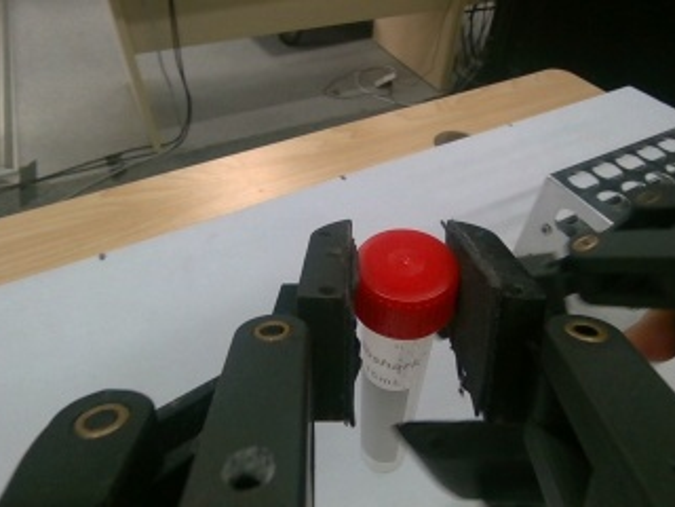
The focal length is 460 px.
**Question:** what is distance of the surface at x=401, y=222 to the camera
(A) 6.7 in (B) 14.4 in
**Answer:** (B) 14.4 in

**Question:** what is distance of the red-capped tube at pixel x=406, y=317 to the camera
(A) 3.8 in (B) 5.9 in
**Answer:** (A) 3.8 in

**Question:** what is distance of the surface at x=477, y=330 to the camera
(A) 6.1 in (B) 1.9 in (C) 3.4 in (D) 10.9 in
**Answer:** (C) 3.4 in

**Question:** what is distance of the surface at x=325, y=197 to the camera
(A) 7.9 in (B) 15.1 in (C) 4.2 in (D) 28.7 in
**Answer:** (B) 15.1 in

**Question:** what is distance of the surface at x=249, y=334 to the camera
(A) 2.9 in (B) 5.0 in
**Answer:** (A) 2.9 in

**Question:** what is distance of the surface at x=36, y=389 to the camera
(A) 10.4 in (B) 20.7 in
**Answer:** (A) 10.4 in

